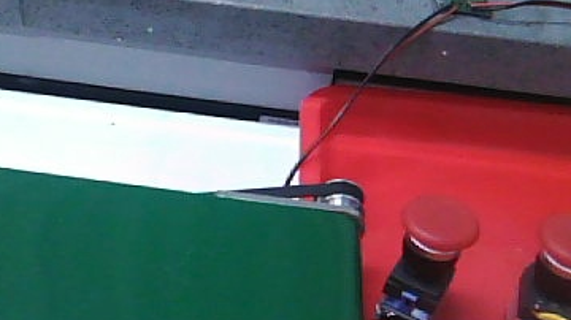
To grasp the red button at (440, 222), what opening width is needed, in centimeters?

3.7 centimeters

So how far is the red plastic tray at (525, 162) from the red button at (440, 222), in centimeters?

19.5 centimeters

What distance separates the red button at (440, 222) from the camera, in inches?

15.3 inches

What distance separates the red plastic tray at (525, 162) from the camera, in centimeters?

54.6 centimeters

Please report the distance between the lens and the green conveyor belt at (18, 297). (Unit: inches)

13.9 inches

